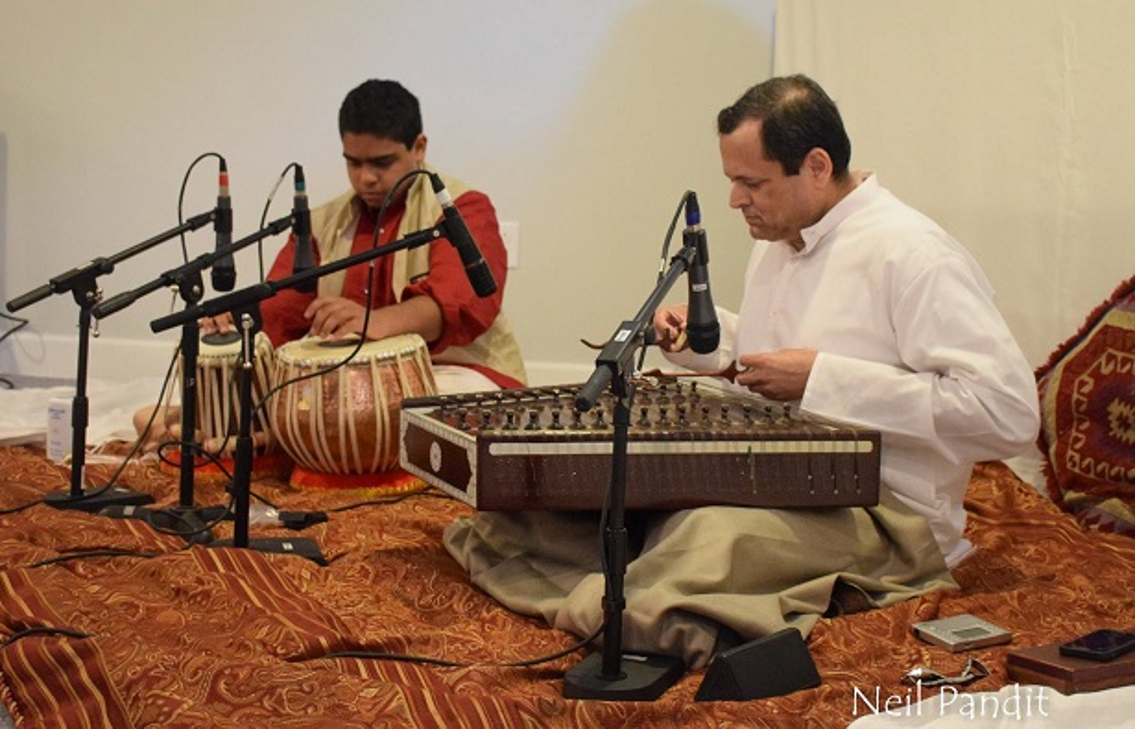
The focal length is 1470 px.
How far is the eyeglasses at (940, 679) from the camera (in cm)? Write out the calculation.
Opposite edges: (900, 682), (988, 668)
True span parallel to the image plane ~ 14.7 cm
Span in the image = sqrt((988 - 900)**2 + (682 - 668)**2) = 89 px
Depth = focal length * true span / span in the image = 1470 * 14.7 / 89 = 242.8 cm
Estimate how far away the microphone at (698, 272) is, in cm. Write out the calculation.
Opposite edges: (696, 194), (699, 354)
True span parallel to the image plane ~ 25.8 cm
Span in the image = sqrt((699 - 696)**2 + (354 - 194)**2) = 160 px
Depth = focal length * true span / span in the image = 1470 * 25.8 / 160 = 237.0 cm
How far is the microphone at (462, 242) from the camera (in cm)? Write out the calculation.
Opposite edges: (427, 173), (493, 293)
True span parallel to the image plane ~ 25.8 cm
Span in the image = sqrt((493 - 427)**2 + (293 - 173)**2) = 137 px
Depth = focal length * true span / span in the image = 1470 * 25.8 / 137 = 276.8 cm
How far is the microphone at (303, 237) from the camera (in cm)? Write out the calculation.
Opposite edges: (302, 167), (303, 293)
True span parallel to the image plane ~ 25.7 cm
Span in the image = sqrt((303 - 302)**2 + (293 - 167)**2) = 126 px
Depth = focal length * true span / span in the image = 1470 * 25.7 / 126 = 299.8 cm
